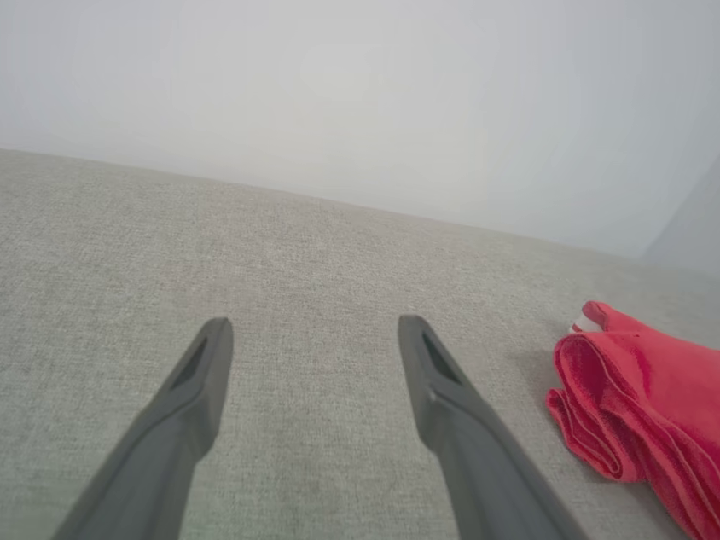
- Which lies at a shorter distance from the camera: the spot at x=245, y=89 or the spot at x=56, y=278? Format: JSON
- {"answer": "spot at x=56, y=278"}
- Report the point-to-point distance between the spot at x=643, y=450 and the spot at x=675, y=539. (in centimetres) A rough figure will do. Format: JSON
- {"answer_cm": 4}
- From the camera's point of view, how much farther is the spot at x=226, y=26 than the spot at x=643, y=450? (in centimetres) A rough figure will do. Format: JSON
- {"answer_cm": 25}
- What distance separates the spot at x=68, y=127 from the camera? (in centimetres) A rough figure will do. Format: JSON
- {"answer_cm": 48}
